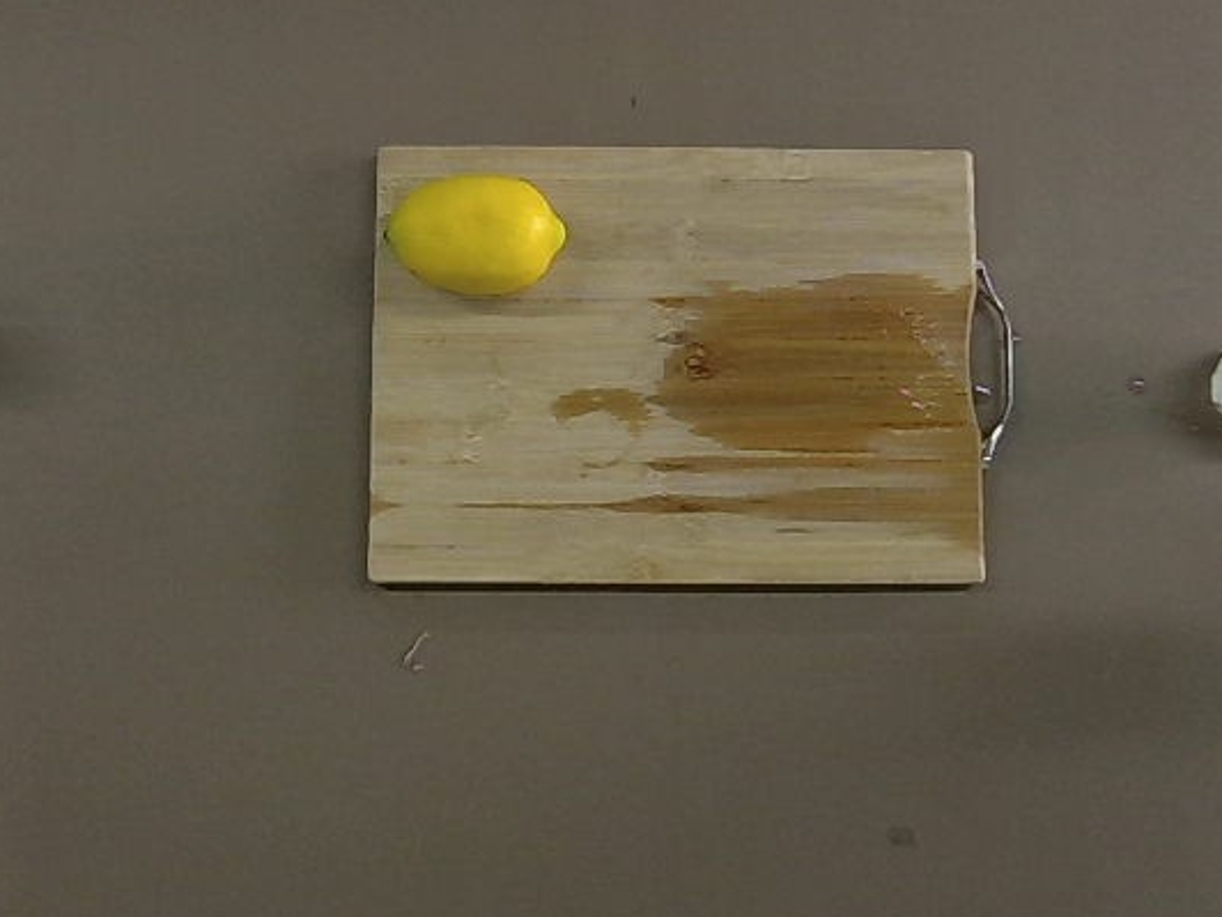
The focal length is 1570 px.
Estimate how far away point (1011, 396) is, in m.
0.89
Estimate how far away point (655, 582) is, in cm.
86.0
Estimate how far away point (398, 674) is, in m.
0.86
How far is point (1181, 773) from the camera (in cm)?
85.5
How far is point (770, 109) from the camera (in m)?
0.90
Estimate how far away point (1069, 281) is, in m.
0.89
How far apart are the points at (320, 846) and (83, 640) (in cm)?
17.1
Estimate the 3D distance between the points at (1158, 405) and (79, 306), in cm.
61.0
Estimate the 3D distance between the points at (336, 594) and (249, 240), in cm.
20.6
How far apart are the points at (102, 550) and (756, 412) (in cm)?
36.6
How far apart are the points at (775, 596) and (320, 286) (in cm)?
30.8
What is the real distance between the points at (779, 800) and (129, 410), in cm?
41.9
